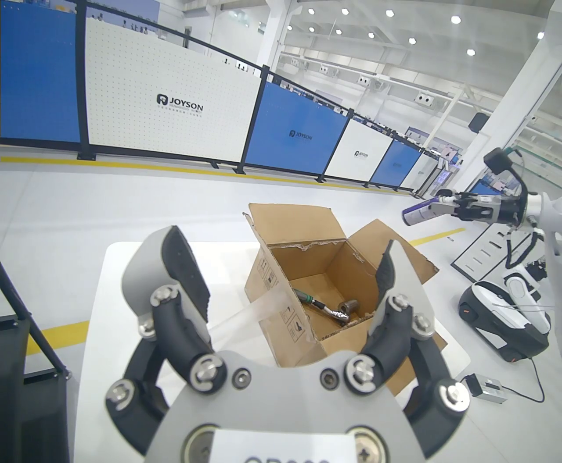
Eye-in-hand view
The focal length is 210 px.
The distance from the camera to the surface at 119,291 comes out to 1.4 feet.
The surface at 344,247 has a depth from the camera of 2.1 feet.
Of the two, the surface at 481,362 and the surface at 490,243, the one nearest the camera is the surface at 481,362.
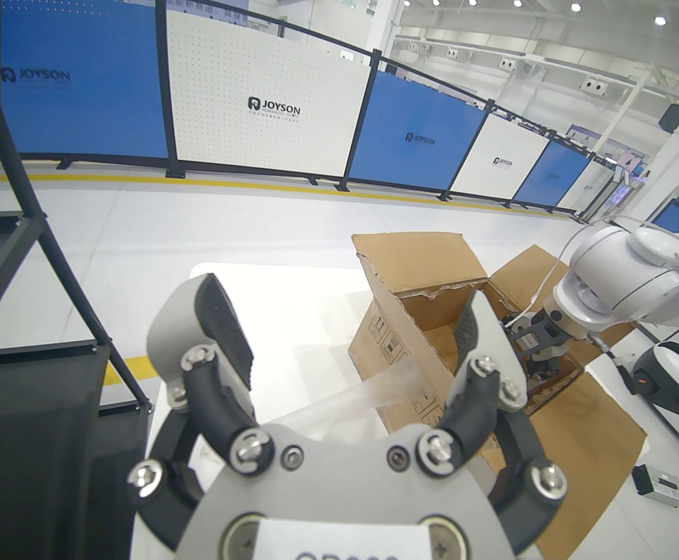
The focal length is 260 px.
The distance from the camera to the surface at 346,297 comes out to 2.0 feet.
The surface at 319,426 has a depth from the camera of 1.2 feet.
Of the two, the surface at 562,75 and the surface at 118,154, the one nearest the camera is the surface at 118,154.
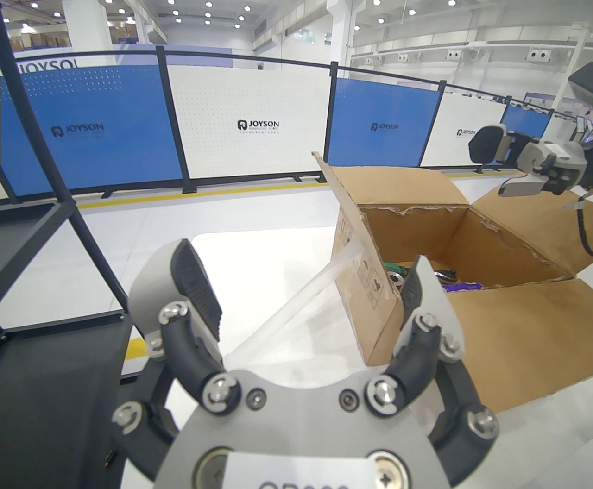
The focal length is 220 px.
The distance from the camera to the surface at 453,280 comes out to 1.5 feet.
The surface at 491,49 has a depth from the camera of 13.3 feet.
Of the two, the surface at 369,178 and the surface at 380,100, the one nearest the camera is the surface at 369,178.
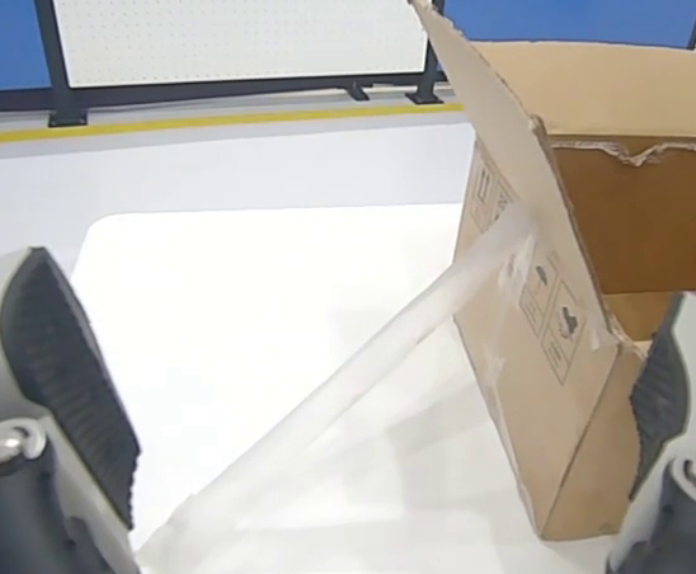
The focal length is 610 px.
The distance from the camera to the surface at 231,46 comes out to 7.7 feet.
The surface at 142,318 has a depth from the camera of 1.7 feet.
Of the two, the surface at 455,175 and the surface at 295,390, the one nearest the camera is the surface at 295,390.
